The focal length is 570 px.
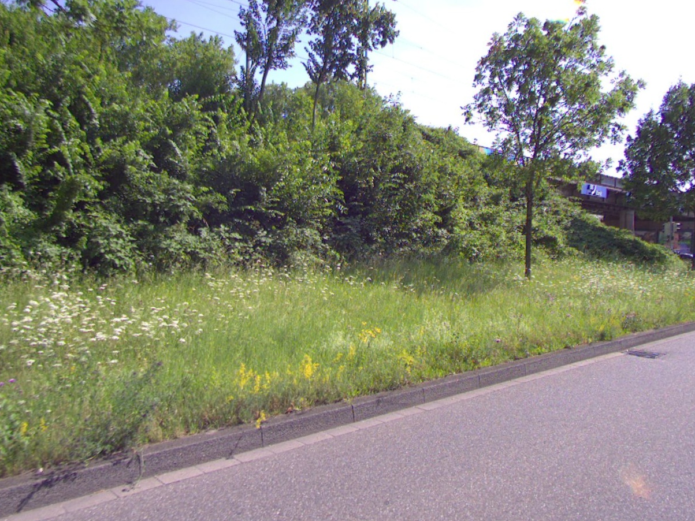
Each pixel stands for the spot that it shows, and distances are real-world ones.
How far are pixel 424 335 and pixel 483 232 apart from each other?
47.6 ft

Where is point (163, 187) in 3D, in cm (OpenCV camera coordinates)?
(-362, -138, 1093)

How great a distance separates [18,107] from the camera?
1023cm

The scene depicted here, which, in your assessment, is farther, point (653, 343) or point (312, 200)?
point (312, 200)

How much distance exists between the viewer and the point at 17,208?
9.16 m

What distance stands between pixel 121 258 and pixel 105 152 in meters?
2.72

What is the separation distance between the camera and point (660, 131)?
2649 cm

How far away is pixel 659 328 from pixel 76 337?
9.54 meters

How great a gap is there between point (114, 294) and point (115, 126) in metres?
4.62

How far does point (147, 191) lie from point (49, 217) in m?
1.77

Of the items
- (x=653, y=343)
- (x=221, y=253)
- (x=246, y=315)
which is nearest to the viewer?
(x=246, y=315)

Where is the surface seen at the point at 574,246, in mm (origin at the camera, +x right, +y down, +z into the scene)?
(8203, -480, 21825)

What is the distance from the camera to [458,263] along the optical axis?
17.5 m

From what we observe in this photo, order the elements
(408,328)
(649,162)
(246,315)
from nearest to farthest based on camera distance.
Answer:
(246,315), (408,328), (649,162)

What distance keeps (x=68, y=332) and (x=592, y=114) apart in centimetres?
1305

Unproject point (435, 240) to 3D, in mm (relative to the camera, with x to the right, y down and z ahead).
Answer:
(2818, -638, 19118)

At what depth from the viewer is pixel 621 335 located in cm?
951

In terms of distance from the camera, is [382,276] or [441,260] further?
[441,260]

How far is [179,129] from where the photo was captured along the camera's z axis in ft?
43.1

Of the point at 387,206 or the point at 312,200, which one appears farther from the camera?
the point at 387,206

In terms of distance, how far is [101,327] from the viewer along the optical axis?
22.0ft

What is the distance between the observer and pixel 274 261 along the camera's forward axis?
11.6m

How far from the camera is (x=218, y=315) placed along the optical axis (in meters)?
6.65
